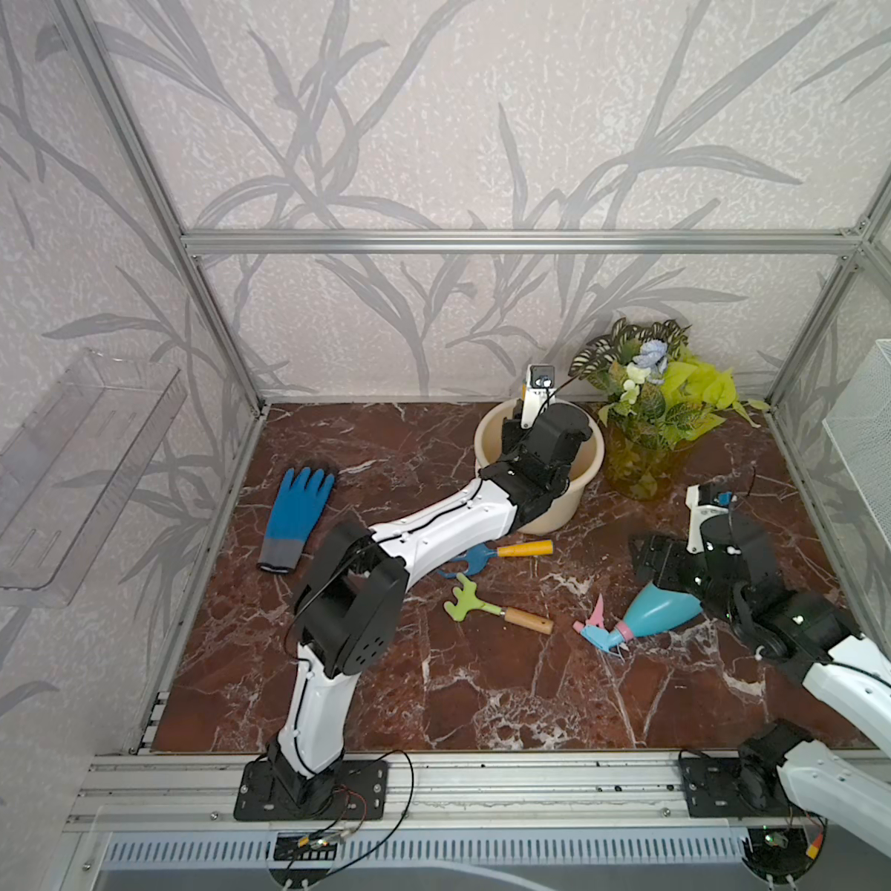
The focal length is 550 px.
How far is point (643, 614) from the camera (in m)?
0.876
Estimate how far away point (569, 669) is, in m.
0.860
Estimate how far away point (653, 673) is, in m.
0.857
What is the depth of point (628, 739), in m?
0.796
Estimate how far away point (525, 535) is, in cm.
101.1
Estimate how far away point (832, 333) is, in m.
1.080
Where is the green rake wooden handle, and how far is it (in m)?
(467, 599), 0.929 m
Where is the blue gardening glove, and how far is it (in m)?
(298, 504), 1.045 m
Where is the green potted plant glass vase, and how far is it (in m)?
(660, 398), 0.938 m
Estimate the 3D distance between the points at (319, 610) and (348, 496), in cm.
55.7
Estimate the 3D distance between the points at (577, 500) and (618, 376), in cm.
23.4
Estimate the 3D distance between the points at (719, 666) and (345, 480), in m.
0.747
